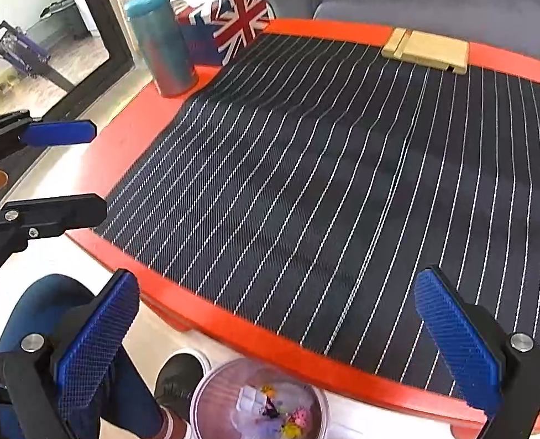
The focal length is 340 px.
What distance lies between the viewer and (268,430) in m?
0.570

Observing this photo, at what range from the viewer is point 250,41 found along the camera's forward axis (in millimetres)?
528

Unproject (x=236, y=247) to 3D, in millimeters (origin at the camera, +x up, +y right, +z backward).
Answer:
(-26, -30, -309)

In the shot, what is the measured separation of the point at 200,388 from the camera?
19.17 inches

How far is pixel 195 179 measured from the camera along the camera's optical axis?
14.49 inches

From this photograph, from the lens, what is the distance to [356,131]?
1.143ft

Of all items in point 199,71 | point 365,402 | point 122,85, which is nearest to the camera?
point 365,402

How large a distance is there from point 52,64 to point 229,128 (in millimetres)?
2462

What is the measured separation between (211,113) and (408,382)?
37.5 centimetres

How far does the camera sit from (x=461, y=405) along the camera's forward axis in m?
0.194

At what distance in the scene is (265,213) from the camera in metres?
0.325

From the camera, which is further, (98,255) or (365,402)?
(98,255)

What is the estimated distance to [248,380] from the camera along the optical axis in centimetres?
60.0

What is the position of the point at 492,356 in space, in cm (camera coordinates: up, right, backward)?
(-3.5, 5.3, -6.5)

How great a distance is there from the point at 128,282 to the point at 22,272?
1.250 meters

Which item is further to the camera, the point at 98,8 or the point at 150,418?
the point at 98,8

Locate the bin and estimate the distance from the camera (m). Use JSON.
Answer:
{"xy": [258, 419], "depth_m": 0.587}

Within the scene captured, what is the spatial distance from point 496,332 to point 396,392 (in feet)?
0.567
